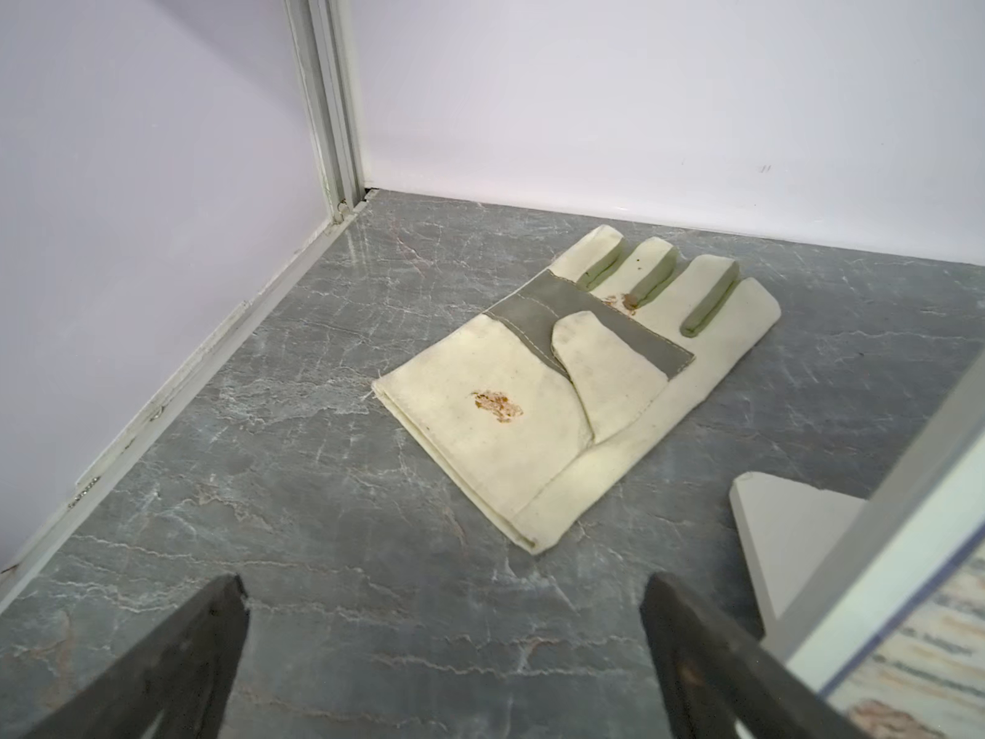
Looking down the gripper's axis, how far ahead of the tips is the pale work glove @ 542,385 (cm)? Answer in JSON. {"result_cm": 15.5}
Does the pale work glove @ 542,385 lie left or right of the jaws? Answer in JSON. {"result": "right"}
